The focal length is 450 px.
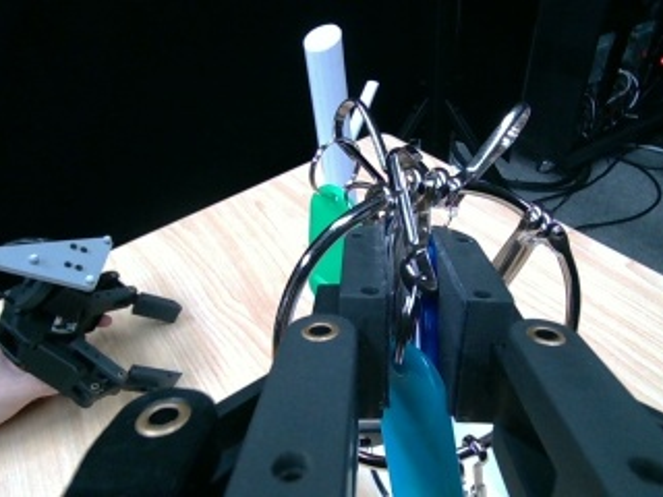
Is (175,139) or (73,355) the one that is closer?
(73,355)

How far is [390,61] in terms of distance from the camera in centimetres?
134.4

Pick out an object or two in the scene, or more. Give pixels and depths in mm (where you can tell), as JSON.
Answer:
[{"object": "blue tag", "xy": [413, 408], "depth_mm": 88}, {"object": "metal rings", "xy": [402, 203]}, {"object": "green tag", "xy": [328, 222]}]

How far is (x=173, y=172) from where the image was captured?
3.454ft

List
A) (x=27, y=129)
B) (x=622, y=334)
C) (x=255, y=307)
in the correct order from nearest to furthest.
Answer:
(x=622, y=334)
(x=255, y=307)
(x=27, y=129)

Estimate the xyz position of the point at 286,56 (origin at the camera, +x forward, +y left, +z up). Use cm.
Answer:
(110.4, 10.6, 46.6)

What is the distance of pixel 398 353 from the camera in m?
0.091

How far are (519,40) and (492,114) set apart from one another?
268mm

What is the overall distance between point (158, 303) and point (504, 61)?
143.5cm

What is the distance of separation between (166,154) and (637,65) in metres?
1.615

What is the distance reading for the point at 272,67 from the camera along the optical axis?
42.86 inches

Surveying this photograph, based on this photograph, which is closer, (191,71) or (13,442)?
(13,442)

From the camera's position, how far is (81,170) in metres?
0.939

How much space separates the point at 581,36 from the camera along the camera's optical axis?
126.3cm

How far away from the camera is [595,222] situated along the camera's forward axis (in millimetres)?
1424

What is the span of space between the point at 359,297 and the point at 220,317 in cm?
38.8

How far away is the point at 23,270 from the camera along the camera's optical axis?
31.0cm

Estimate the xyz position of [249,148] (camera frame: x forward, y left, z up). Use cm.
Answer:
(114.5, 20.2, 25.1)
